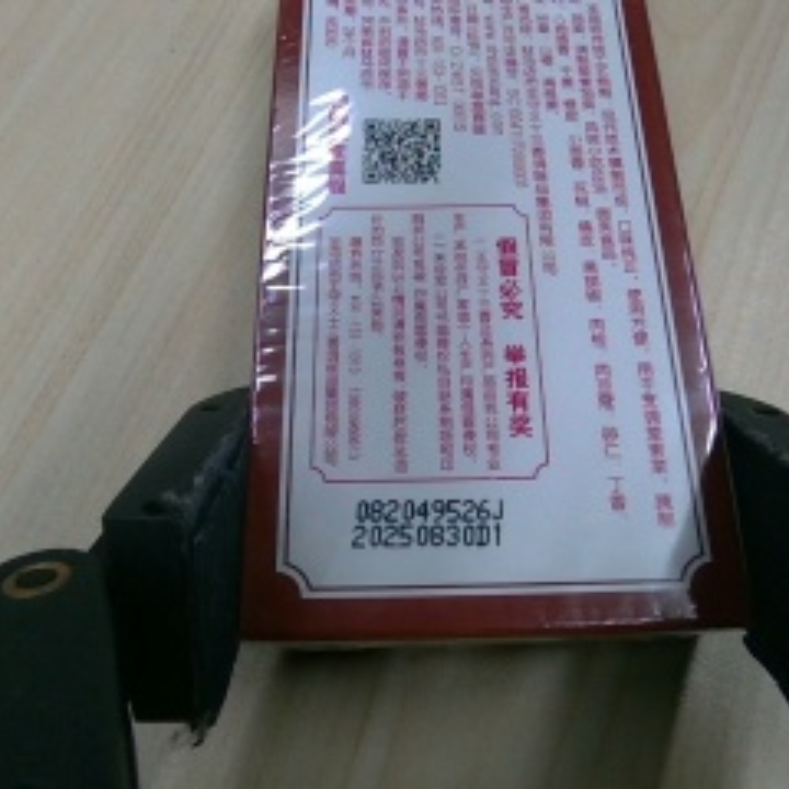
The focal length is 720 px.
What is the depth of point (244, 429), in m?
0.083
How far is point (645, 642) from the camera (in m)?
0.104
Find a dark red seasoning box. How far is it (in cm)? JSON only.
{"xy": [491, 484], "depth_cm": 8.2}
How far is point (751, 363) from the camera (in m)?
0.118
